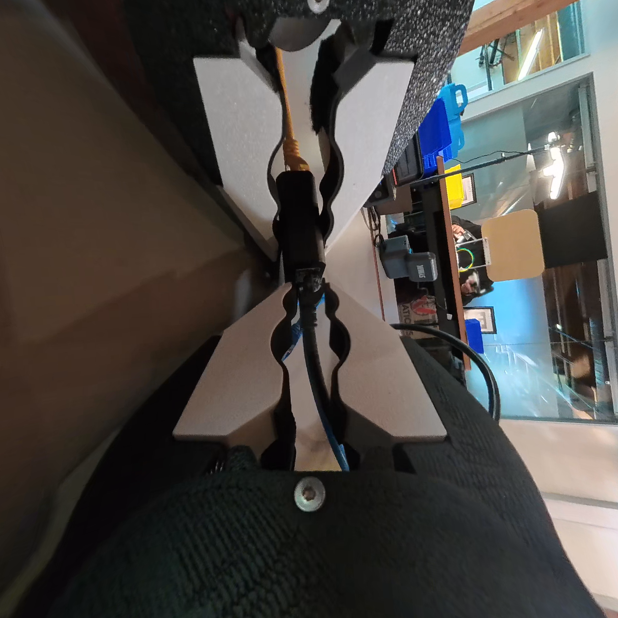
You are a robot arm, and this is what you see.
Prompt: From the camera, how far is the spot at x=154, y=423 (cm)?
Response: 6.7 cm

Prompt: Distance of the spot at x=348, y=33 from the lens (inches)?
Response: 3.4 in

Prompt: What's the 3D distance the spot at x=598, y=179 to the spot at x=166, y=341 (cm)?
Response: 435.8 cm

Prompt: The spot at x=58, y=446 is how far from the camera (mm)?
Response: 70 mm

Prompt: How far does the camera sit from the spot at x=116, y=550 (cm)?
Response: 4.4 cm

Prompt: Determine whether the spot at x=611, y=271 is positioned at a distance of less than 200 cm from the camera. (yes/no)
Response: No

